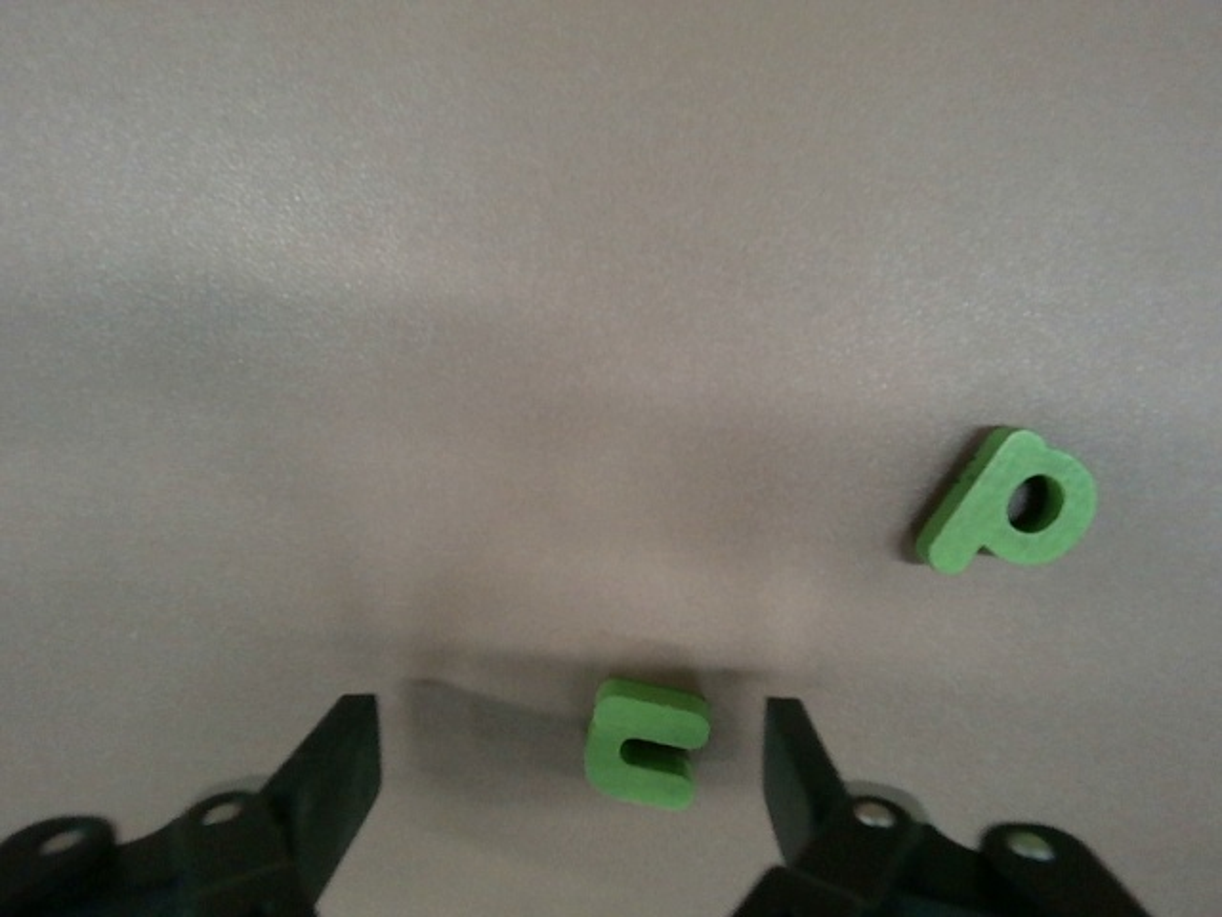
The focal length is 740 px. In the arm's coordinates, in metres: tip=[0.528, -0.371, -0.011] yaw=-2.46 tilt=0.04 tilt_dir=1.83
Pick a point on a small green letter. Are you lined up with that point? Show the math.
Small green letter: at (974, 524)
Where the gripper would land: (570, 746)
Error right in the image ~ 0.081 m
Error up in the image ~ 0.052 m
Image right, in the arm's axes = (cos(yaw), sin(yaw)) = (cos(-2.46), sin(-2.46)) = (-0.777, -0.630)
Image up, in the arm's axes = (-sin(yaw), cos(yaw)) = (0.630, -0.777)
Move = error right * image right + error up * image up = 0.081 * (-0.777, -0.630) + 0.052 * (0.630, -0.777) = (-0.030, -0.091) m
New position = tip + move = (0.528, -0.371) + (-0.030, -0.091) = (0.498, -0.462) m
Distance to move = sqrt((-0.030)**2 + (-0.091)**2) = 0.096 m
Lined up (within 0.02 m)? 0.096 >= 0.02, so no
